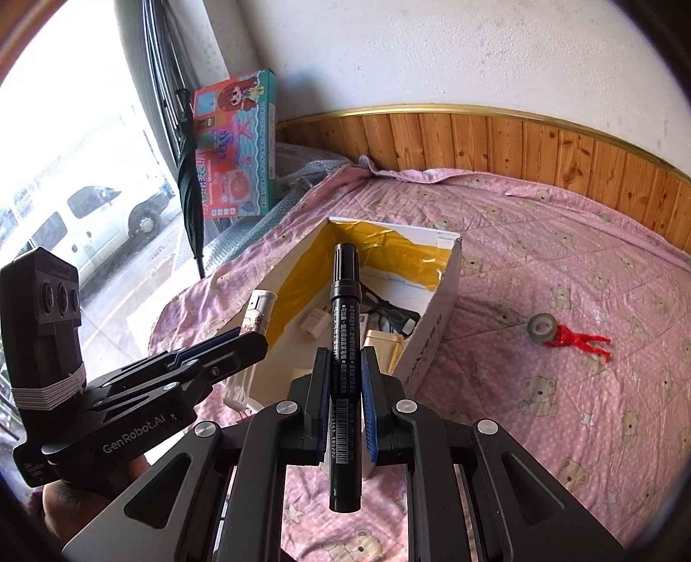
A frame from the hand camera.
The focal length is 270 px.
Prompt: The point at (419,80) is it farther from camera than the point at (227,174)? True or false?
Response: False

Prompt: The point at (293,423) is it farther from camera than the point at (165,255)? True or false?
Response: False

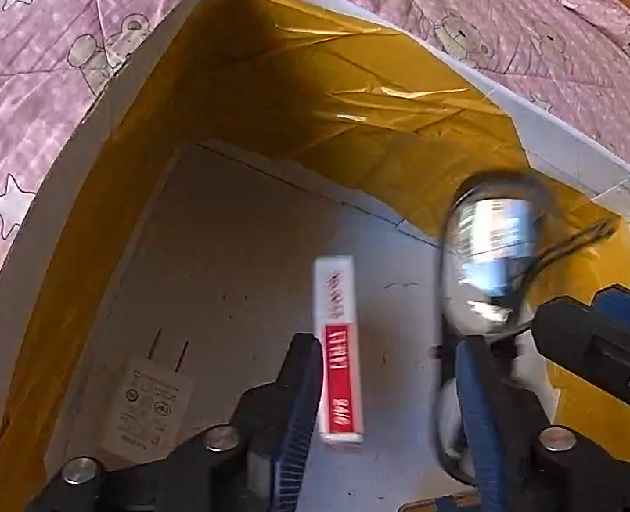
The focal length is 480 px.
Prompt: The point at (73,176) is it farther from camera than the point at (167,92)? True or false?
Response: False

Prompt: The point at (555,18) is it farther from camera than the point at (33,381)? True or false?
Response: True

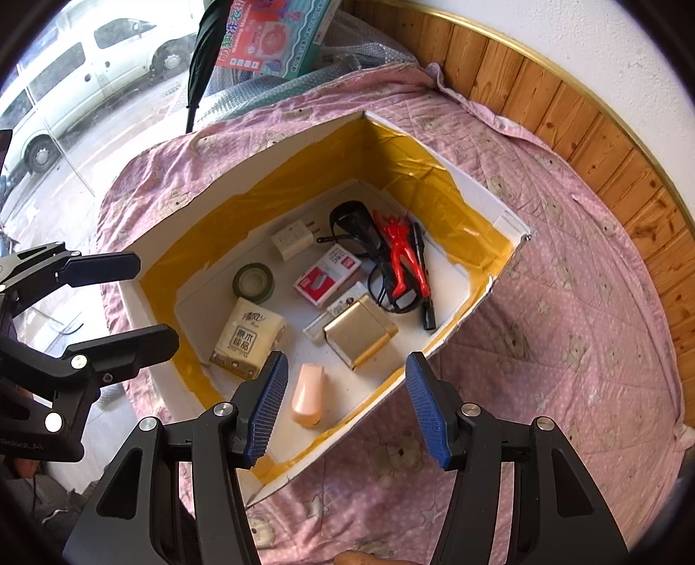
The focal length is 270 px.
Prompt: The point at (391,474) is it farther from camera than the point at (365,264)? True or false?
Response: False

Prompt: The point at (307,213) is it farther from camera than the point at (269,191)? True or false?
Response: True

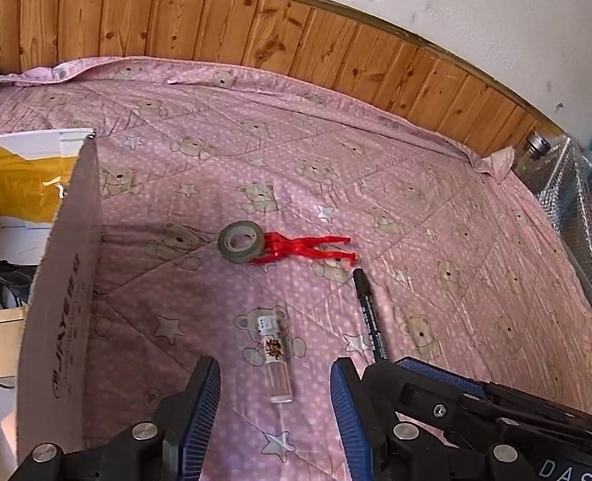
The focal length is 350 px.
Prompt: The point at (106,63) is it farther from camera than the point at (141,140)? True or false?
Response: True

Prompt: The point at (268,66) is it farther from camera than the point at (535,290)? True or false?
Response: True

